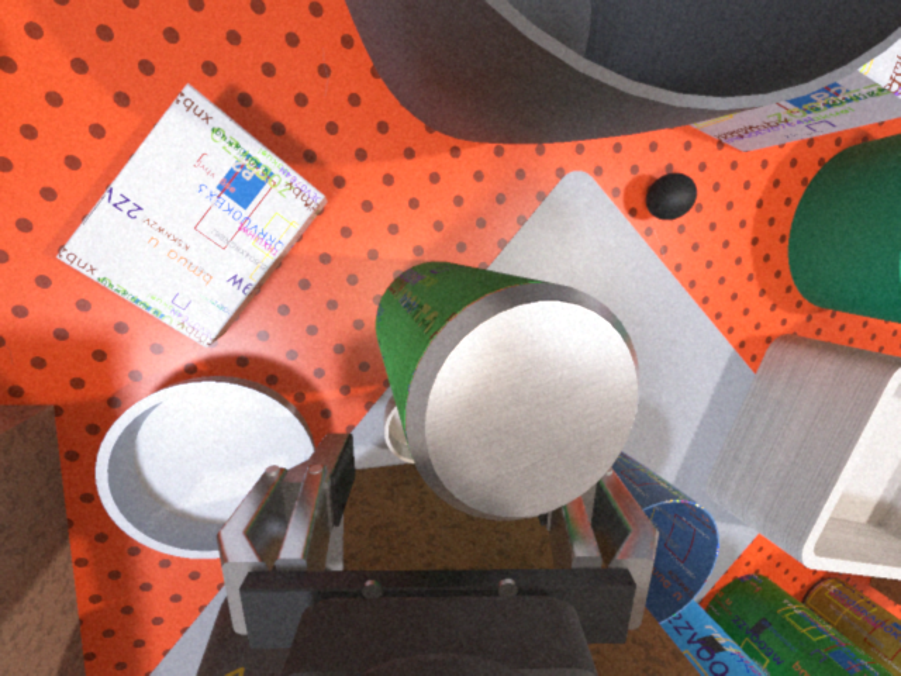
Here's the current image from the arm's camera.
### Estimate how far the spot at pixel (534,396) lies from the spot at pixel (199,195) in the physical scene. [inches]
about 5.8 inches

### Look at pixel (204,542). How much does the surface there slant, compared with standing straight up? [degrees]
about 4 degrees

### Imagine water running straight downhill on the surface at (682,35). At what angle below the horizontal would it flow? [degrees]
about 79 degrees

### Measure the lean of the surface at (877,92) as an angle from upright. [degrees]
about 1 degree

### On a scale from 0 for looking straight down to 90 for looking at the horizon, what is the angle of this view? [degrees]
about 20 degrees

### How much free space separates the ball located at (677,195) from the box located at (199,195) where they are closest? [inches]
about 6.7 inches

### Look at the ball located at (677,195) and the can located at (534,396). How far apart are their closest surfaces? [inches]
about 4.0 inches

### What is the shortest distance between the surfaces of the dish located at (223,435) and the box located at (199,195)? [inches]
about 0.7 inches

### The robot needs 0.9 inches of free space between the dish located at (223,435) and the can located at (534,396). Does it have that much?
yes

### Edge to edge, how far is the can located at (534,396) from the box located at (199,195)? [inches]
about 1.8 inches

